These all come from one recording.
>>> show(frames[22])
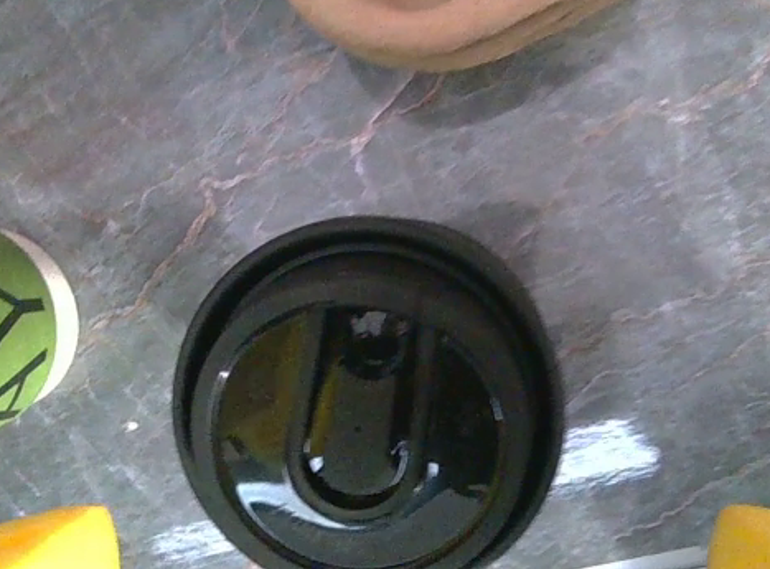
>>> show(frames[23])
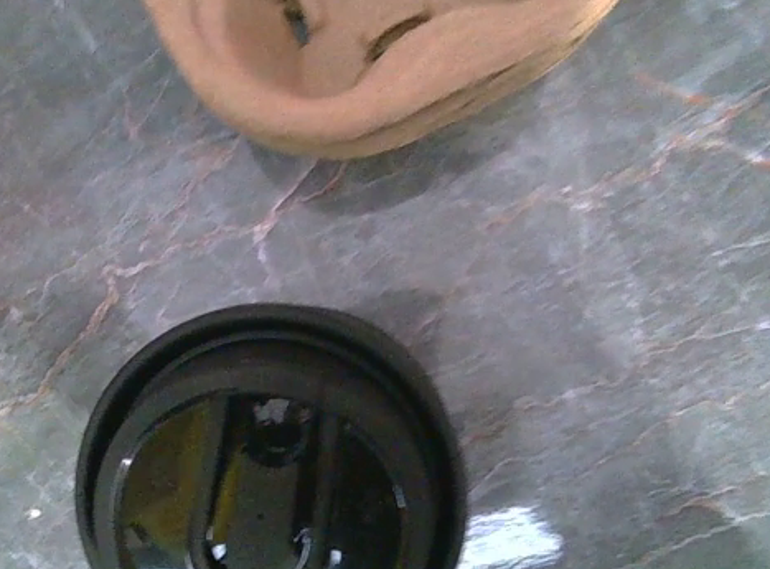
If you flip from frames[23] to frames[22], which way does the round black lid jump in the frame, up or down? up
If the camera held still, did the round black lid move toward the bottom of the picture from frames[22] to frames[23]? yes
